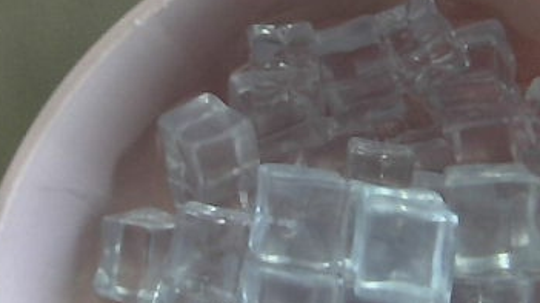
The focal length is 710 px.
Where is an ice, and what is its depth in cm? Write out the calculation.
Location: (405, 228)
Endpoints: (352, 243), (453, 254)
Apparent span = √((453 - 352)² + (254 - 243)²) = 102 px
Actual span ≈ 2.4 cm
Depth = focal length × actual span / apparent span = 710 × 2.4 / 102 = 16.7 cm
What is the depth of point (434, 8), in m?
0.193
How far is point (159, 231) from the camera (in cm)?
19.5
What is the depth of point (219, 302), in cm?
18.7
